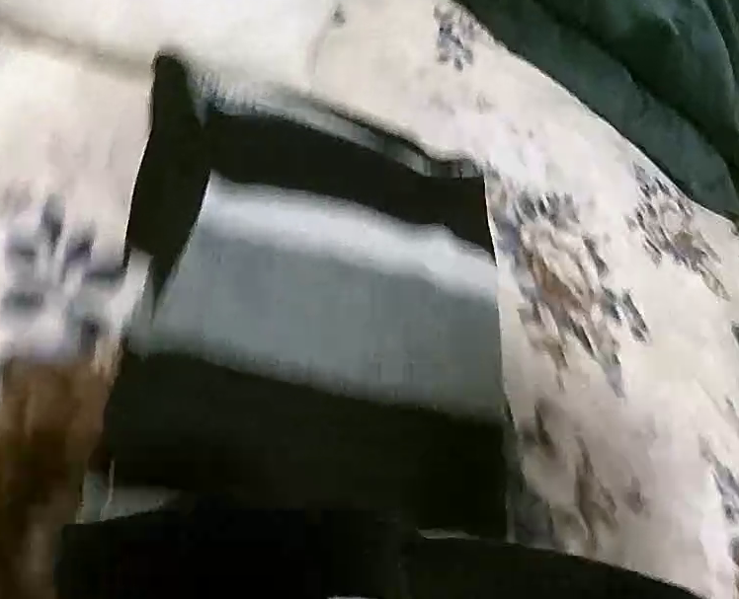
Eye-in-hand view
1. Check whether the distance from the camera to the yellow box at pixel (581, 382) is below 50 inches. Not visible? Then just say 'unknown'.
unknown
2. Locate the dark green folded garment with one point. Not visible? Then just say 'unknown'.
(648, 28)
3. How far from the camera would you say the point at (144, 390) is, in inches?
9.5 inches
